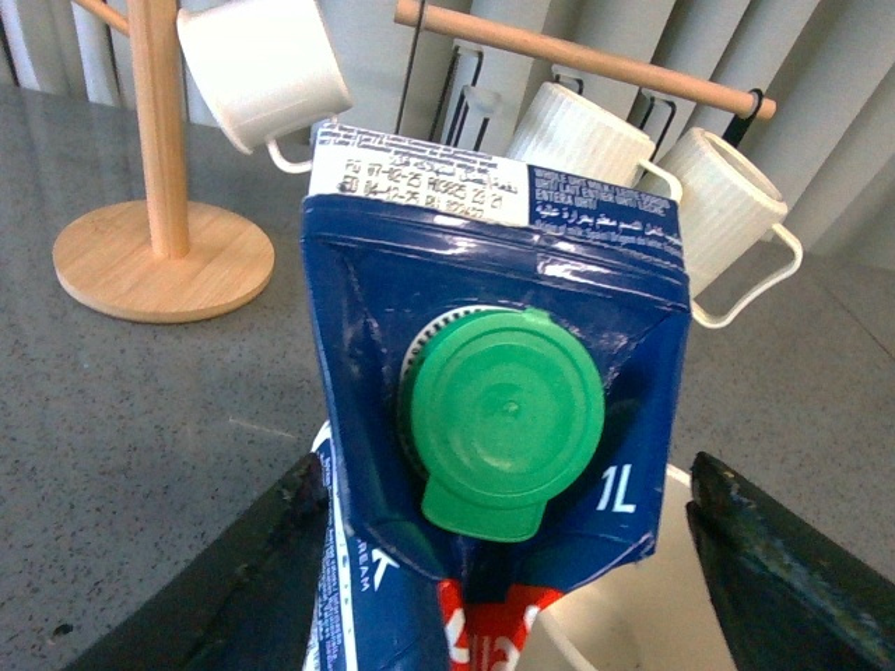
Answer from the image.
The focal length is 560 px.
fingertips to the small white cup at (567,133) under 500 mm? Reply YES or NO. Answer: YES
